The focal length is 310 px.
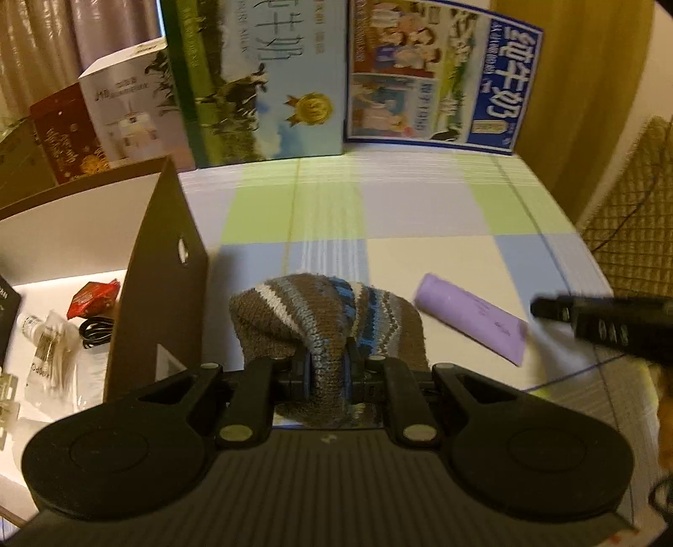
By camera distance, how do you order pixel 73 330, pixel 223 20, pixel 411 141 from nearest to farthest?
pixel 73 330
pixel 223 20
pixel 411 141

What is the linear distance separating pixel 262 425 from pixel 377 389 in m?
0.042

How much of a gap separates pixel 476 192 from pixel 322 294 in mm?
306

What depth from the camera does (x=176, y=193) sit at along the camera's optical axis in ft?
0.668

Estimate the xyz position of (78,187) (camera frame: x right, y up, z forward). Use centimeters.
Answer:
(-20.7, 6.5, 19.1)

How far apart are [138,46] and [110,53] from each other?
107.6 cm

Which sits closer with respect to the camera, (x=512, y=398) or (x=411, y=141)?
(x=512, y=398)

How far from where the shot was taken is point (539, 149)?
53.7 cm

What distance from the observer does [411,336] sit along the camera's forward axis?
19.5cm

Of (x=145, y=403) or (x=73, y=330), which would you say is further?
(x=73, y=330)

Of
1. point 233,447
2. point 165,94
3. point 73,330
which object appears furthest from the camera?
point 165,94

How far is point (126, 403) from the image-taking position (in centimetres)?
6.1

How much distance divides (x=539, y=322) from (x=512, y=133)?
0.318 meters

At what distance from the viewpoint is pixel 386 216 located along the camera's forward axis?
1.075 ft

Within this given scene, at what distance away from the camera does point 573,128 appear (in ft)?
1.610

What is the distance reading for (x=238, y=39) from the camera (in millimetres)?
262

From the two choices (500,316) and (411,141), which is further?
(411,141)

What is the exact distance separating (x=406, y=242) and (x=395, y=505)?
27.9cm

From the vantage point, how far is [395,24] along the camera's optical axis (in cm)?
29.3

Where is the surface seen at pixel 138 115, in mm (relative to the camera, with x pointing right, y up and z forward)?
(-241, 190, 308)

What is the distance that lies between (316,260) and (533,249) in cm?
24.3

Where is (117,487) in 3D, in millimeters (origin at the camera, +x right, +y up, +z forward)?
(-38, -39, 36)

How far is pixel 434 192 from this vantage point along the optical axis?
35.6cm
